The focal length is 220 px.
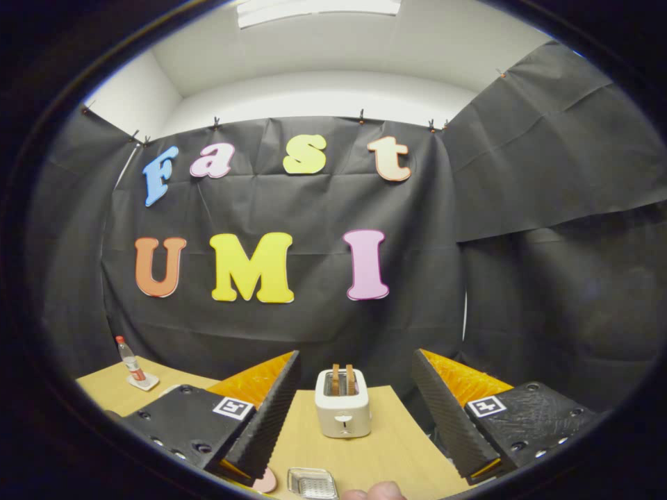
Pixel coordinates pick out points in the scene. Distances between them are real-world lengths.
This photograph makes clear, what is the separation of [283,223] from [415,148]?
803mm

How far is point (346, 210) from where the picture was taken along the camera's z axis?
945mm

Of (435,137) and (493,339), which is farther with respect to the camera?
(435,137)

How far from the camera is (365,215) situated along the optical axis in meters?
0.95

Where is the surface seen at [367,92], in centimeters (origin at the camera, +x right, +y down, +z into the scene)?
(17.7, -120.9, 110.8)

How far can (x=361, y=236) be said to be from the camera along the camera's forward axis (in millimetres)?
912

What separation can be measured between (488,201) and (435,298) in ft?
1.64

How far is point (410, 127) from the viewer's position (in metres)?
1.04

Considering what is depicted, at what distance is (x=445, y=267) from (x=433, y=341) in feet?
1.20

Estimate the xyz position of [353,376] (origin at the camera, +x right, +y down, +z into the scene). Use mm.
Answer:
(37, 353, 460)

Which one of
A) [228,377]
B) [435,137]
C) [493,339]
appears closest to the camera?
[493,339]

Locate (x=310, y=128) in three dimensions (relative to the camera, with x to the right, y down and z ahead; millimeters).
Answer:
(-141, -731, 1009)

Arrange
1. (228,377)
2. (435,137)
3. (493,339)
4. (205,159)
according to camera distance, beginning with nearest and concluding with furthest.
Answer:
(493,339), (228,377), (205,159), (435,137)

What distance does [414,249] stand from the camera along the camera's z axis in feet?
2.96

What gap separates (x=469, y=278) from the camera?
80.0cm

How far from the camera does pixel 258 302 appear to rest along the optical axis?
829 mm

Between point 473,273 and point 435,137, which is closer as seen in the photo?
point 473,273

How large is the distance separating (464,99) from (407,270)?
1.49 metres

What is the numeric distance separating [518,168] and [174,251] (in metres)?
1.40

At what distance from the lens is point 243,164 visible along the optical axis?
93.6 cm

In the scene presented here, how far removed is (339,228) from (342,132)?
61.0 centimetres

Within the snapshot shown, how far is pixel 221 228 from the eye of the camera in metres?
0.88

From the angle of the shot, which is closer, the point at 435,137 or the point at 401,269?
the point at 401,269
